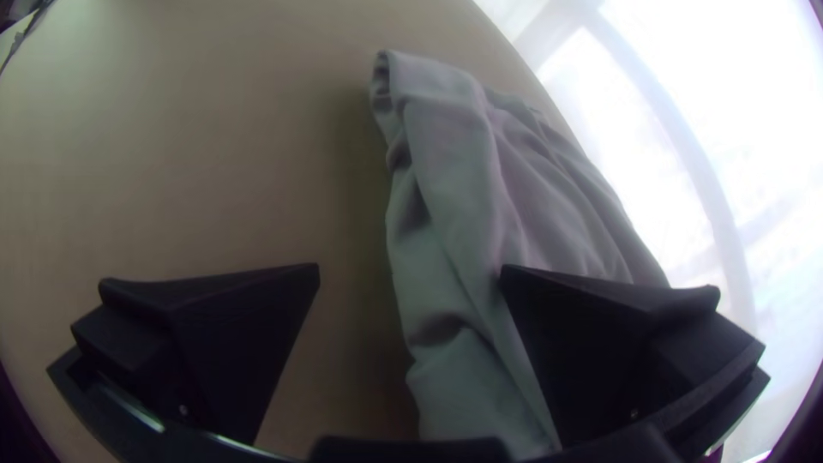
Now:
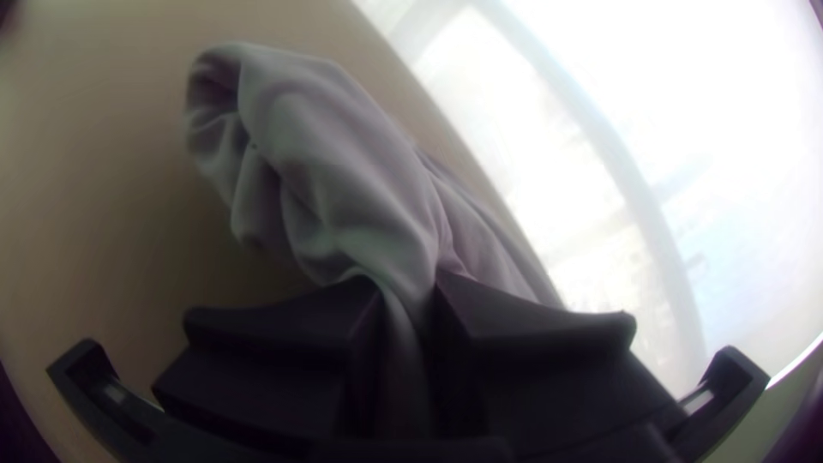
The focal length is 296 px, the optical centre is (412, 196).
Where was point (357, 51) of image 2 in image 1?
[498, 57]
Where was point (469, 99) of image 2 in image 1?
[583, 115]
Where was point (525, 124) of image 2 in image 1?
[631, 145]
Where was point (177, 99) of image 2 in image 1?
[366, 68]
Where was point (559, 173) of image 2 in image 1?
[656, 194]
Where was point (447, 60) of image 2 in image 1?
[565, 76]
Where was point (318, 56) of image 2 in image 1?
[470, 57]
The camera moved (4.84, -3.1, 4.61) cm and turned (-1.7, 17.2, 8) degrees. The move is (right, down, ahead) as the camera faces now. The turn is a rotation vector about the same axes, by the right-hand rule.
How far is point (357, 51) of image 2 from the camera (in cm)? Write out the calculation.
In image 1: (498, 57)
Lens distortion: too large to triangulate
Depth ~ 33.8 cm
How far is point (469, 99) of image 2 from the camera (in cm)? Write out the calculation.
In image 1: (583, 115)
Lens distortion: too large to triangulate
Depth ~ 57.7 cm
